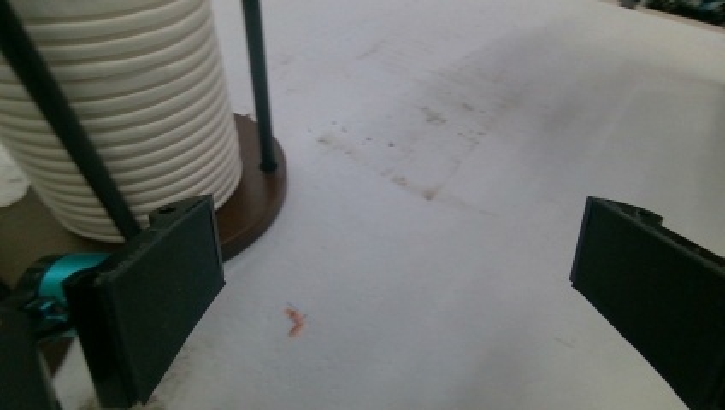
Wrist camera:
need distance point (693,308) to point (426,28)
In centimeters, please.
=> 35.3 centimeters
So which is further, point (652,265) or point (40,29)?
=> point (40,29)
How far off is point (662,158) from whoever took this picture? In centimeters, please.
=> 23.5 centimeters
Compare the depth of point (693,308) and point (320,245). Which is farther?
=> point (320,245)
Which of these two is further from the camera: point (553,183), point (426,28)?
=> point (426,28)
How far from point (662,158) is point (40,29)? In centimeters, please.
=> 30.8 centimeters
